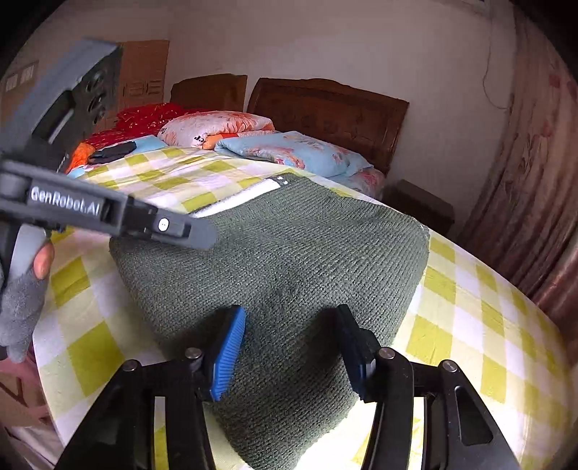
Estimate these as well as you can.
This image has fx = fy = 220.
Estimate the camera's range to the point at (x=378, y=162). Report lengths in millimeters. 1449 millimeters
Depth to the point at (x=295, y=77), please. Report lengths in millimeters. 1581 millimeters
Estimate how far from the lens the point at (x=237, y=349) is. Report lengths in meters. 0.092 meters
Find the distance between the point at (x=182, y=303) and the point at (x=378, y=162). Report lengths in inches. 65.6 inches
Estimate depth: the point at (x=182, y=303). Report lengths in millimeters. 114 millimeters
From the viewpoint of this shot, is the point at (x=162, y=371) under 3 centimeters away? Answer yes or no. no
